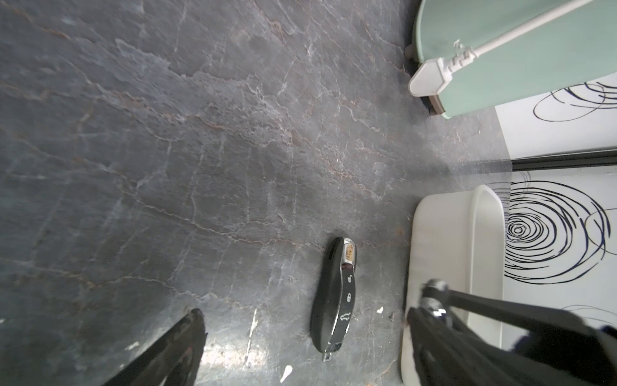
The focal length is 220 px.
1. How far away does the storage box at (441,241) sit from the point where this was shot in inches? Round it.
9 in
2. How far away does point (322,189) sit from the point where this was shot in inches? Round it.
7 in
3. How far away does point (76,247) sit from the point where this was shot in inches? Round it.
3 in
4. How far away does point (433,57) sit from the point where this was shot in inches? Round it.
9 in
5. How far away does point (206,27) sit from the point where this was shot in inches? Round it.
5 in
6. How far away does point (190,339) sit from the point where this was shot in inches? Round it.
3 in
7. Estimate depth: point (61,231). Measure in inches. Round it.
3 in
